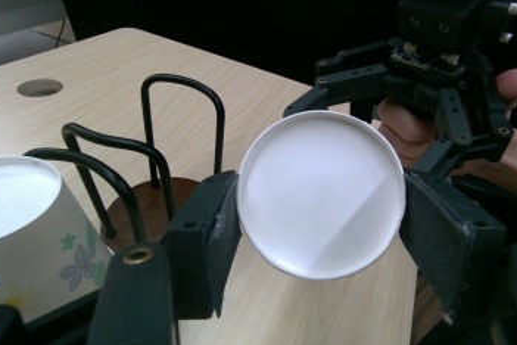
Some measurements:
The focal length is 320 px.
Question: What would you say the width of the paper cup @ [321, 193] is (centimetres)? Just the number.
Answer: 4.8

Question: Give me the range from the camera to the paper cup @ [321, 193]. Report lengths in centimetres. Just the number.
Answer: 9.3

